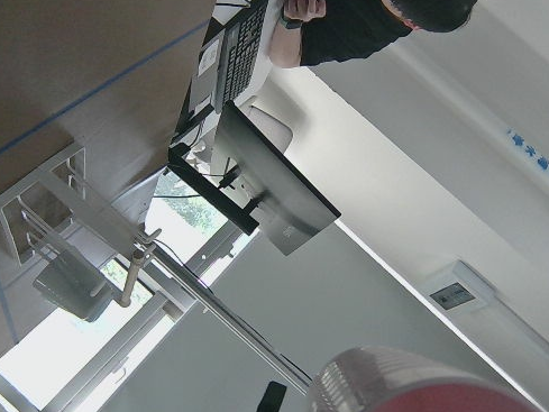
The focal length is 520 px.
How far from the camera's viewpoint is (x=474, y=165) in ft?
7.86

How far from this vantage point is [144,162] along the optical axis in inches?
38.89

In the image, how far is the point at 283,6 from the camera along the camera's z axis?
134.4cm

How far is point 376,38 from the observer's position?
1.48m

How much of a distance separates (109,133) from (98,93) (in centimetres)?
11.7

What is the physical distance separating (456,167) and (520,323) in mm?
884

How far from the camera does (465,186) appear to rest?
2.35m

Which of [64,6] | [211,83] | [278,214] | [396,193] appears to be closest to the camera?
[64,6]

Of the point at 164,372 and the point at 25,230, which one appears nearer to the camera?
the point at 25,230

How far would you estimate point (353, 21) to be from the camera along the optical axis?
1455mm

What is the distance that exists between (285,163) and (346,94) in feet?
4.74

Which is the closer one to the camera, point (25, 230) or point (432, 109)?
point (25, 230)

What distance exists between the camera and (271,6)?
4.168 ft

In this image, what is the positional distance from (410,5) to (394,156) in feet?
4.12

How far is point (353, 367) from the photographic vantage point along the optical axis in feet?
0.70

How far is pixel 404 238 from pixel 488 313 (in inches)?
21.94

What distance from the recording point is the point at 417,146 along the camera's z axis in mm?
2358

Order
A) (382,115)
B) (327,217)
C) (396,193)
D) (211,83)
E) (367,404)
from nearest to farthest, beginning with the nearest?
(367,404) < (327,217) < (211,83) < (382,115) < (396,193)

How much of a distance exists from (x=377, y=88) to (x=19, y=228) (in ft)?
6.43

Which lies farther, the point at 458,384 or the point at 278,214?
the point at 278,214

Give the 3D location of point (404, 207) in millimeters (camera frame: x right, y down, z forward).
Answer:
(642, 6, 2575)

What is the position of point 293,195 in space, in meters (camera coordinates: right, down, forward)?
(0.039, -0.021, 1.078)

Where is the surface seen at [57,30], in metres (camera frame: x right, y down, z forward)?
(-0.203, -0.165, 0.491)
